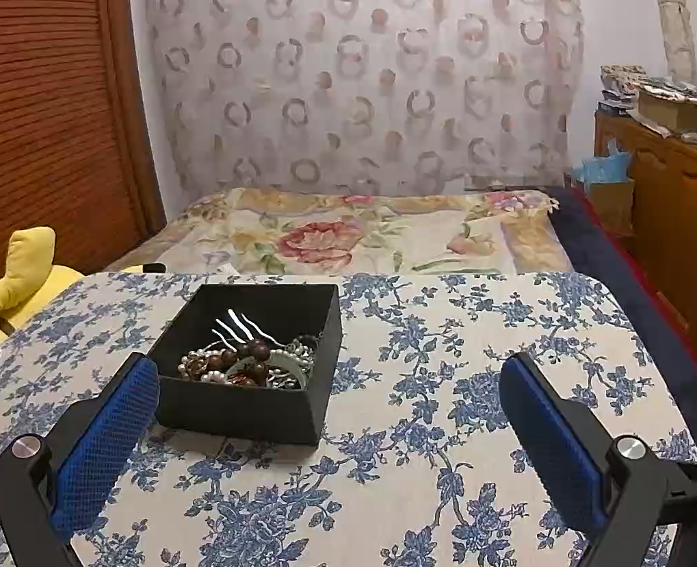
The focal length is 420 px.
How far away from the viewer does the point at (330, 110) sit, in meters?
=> 2.042 meters
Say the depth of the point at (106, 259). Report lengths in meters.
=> 1.204 meters
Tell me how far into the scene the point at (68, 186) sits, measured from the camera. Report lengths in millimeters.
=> 1007 millimeters
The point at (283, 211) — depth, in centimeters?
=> 147.7 centimeters
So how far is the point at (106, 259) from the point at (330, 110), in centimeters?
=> 136.4 centimeters
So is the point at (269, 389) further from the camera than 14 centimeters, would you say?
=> Yes
